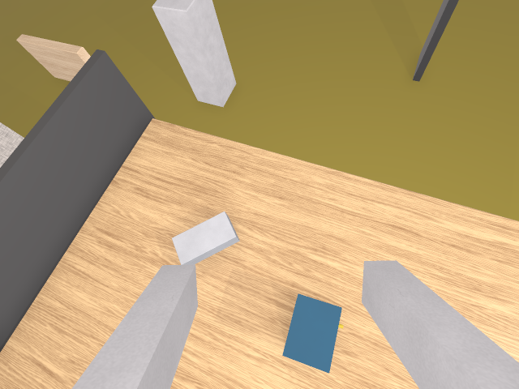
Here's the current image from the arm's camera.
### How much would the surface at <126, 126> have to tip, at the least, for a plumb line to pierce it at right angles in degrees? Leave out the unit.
90

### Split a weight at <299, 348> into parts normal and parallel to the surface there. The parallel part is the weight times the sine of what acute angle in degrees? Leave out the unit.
0

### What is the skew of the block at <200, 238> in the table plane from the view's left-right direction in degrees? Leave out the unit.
26

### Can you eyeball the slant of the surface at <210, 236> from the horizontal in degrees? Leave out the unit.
0

